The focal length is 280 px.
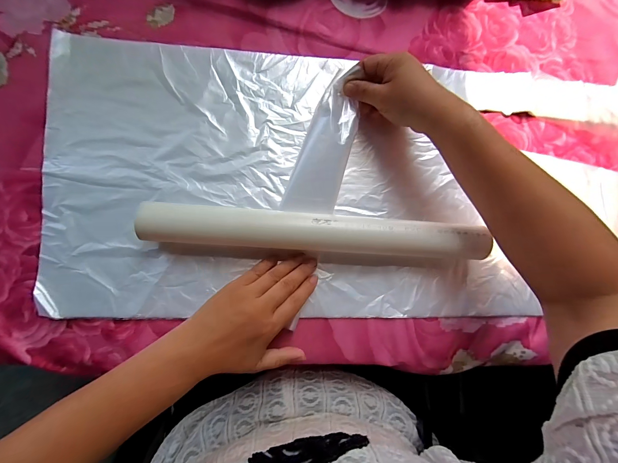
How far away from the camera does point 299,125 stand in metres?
0.324

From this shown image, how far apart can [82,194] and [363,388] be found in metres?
0.387

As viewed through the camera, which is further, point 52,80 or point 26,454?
point 52,80

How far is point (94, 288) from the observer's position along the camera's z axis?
0.283 metres

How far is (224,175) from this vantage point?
310mm

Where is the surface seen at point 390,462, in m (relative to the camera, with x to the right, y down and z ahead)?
(0.061, 0.172, 0.207)

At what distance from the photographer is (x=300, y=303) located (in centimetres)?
28.0

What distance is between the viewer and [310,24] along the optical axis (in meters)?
0.336

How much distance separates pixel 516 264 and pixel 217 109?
1.131ft

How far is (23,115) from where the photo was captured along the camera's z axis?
290 millimetres

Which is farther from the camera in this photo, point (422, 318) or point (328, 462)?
point (422, 318)

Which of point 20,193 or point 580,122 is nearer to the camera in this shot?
point 20,193

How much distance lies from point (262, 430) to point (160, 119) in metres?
0.352

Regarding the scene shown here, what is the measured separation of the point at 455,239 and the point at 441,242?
16 millimetres

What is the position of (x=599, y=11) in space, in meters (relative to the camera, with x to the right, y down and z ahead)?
(0.397, -0.300, 0.379)

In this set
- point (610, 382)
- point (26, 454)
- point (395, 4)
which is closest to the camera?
point (610, 382)

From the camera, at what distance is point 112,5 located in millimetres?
316

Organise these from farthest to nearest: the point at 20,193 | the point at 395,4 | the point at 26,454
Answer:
the point at 395,4
the point at 20,193
the point at 26,454

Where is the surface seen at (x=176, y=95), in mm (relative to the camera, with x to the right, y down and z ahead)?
(-147, -152, 310)

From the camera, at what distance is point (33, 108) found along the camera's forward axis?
0.957 feet

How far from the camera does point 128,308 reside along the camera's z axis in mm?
284

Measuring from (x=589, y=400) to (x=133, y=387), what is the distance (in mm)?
319

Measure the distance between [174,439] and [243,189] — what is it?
304mm
